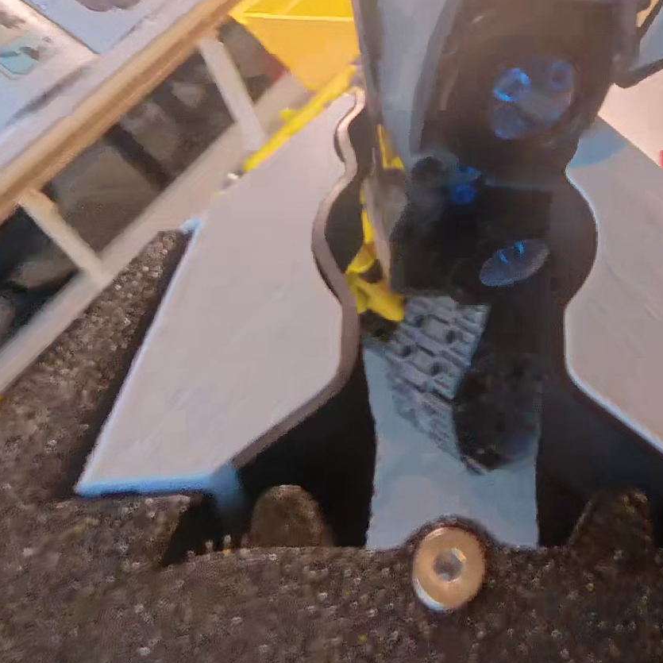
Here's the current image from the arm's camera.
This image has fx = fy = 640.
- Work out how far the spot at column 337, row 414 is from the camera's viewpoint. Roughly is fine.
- 3 in
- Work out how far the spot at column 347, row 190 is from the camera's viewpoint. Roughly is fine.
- 4 in
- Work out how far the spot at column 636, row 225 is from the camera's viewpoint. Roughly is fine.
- 3 in
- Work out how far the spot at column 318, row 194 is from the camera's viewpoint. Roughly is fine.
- 4 in
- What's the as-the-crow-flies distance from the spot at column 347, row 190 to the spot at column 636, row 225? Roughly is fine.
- 2 in
